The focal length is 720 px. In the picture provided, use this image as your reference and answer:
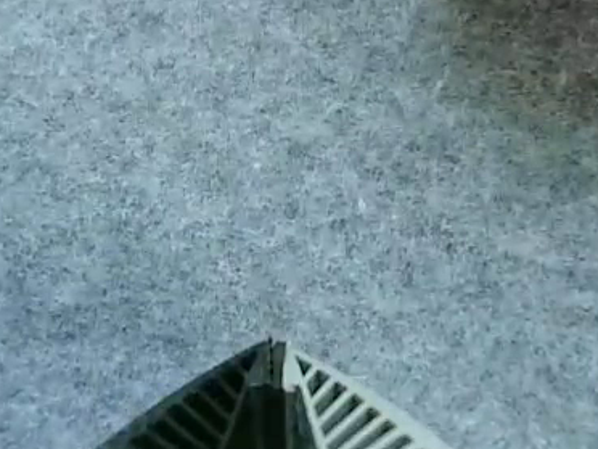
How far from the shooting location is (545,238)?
15.2 centimetres

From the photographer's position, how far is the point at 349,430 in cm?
9.7

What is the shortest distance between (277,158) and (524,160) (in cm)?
5.3

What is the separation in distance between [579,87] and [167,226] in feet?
0.311

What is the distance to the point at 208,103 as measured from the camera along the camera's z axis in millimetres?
157

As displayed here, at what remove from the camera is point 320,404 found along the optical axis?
104mm

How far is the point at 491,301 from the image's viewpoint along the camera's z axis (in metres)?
0.148

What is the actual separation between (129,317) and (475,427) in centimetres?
7.2

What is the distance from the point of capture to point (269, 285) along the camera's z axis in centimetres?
14.7

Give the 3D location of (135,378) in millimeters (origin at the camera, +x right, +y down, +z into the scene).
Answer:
(-32, 30, 142)

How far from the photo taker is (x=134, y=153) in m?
0.154

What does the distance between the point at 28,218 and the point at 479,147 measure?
96mm

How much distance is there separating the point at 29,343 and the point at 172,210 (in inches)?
1.51

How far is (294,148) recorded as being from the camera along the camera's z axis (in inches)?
6.11

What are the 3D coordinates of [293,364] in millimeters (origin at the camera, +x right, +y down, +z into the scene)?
(-1, 22, 115)

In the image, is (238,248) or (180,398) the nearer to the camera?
(180,398)

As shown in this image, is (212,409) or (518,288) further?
(518,288)

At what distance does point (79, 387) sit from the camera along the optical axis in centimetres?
14.1

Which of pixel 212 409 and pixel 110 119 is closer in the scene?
pixel 212 409

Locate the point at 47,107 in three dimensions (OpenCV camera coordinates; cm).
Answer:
(-5.3, -2.5, 15.6)

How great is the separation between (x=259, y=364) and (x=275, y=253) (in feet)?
0.119
